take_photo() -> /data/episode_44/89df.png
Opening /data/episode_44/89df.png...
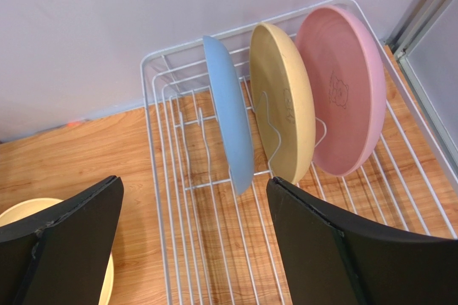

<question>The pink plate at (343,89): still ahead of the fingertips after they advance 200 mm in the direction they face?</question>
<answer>No.</answer>
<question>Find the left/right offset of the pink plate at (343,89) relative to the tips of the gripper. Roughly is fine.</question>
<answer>Probably 171 mm right.</answer>
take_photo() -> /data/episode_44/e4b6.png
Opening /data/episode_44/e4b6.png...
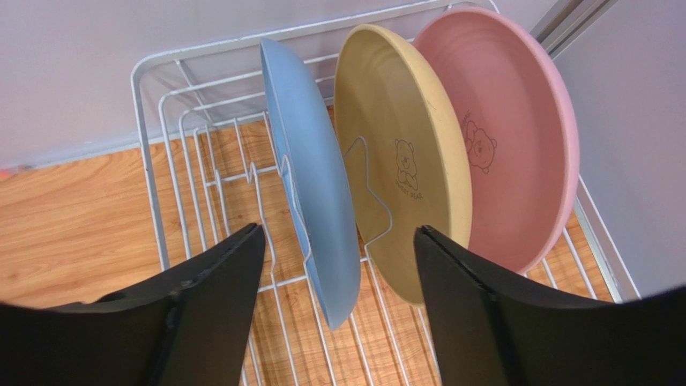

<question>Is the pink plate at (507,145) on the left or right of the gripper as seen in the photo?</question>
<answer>That's right.</answer>
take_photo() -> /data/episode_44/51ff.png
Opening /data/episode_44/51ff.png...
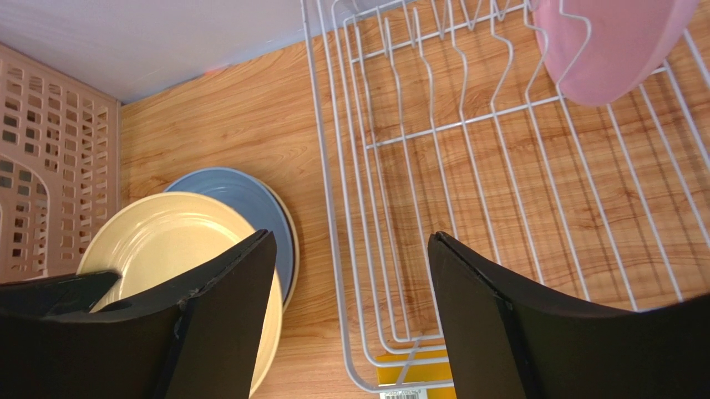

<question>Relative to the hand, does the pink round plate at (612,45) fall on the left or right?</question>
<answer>right</answer>
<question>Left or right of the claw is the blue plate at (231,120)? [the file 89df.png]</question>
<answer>Confirmed: right.</answer>
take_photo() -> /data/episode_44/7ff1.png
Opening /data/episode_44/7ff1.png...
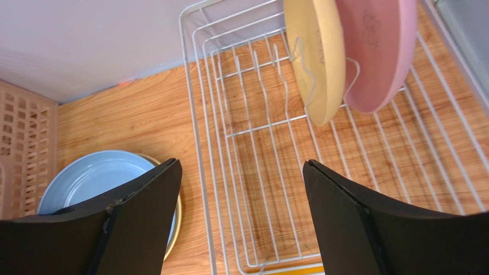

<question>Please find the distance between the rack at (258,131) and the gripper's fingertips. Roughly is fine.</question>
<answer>Approximately 259 mm.</answer>
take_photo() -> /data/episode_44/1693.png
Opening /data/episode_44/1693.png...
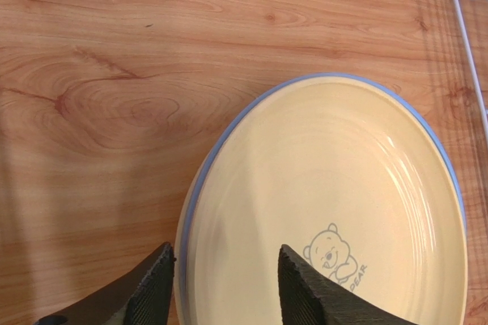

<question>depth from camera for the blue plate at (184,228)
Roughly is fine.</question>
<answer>157 mm or so.</answer>
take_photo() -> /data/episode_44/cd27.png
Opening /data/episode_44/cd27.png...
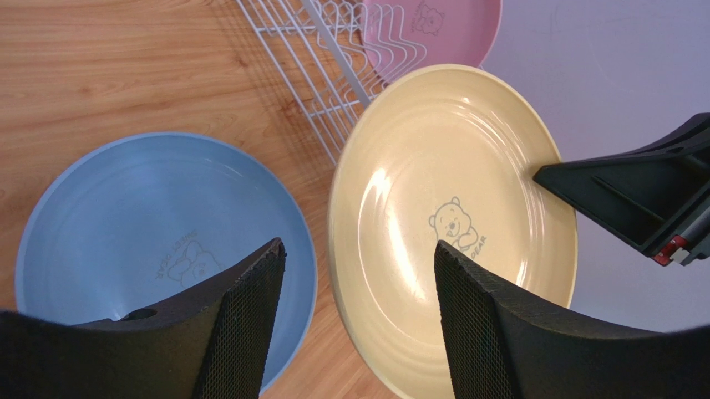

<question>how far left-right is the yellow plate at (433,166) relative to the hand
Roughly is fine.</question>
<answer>From here, 46 mm right.</answer>
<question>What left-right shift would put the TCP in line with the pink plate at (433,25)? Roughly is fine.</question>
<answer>My estimate is 98 mm right.</answer>
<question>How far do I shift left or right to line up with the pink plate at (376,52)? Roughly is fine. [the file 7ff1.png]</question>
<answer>Approximately 153 mm right.</answer>
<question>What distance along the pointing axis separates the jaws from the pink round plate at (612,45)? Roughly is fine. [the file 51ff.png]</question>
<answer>Roughly 160 mm.</answer>
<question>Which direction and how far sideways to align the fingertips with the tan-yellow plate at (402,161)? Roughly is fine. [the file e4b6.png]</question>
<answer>It's 46 mm right.</answer>
